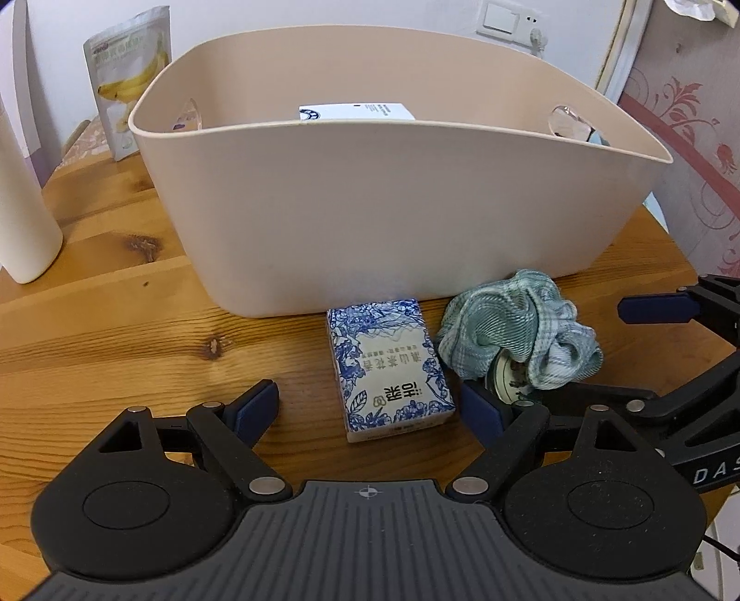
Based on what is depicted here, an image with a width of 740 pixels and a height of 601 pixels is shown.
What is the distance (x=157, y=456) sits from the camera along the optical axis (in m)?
0.06

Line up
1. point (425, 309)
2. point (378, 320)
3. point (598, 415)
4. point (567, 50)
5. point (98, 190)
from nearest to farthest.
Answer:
1. point (598, 415)
2. point (378, 320)
3. point (425, 309)
4. point (98, 190)
5. point (567, 50)

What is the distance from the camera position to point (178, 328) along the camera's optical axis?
17.5 centimetres

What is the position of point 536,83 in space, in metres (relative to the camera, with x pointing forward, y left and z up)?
(0.243, -0.155, 0.201)

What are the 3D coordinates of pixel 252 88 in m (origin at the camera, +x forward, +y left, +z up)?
(0.227, 0.093, 0.171)

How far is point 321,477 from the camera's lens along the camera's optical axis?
13.9 cm

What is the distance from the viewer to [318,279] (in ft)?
0.49

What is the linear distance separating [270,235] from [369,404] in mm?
79

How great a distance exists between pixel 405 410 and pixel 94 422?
16.7 cm

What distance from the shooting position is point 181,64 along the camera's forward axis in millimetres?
147

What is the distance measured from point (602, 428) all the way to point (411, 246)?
0.10 metres

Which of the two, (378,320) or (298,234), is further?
(378,320)

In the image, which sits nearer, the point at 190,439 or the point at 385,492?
the point at 385,492

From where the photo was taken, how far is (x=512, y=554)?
0.132 feet

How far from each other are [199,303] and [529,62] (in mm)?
337

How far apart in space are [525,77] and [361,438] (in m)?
0.33

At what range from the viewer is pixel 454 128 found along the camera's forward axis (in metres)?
0.09

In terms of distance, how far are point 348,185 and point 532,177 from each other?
0.07m

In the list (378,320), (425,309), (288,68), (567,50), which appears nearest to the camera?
(378,320)

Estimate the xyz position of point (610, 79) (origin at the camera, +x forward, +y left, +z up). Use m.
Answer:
(0.552, -0.593, 0.545)

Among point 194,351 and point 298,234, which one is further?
point 194,351

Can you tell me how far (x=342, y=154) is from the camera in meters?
0.10

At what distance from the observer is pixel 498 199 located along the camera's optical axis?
125mm
